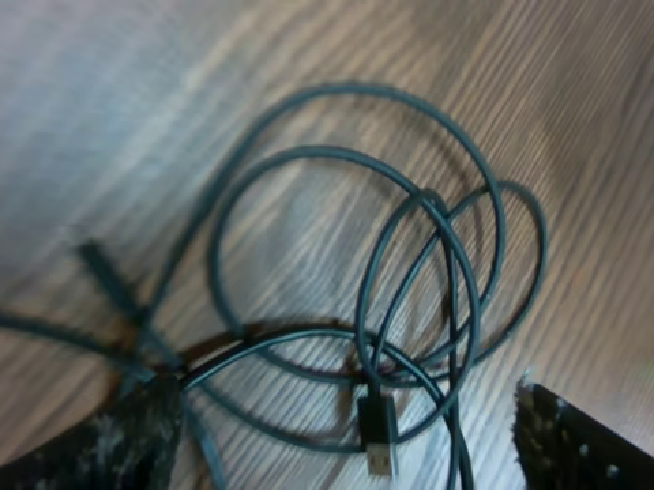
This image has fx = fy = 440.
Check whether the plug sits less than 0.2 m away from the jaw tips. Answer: yes
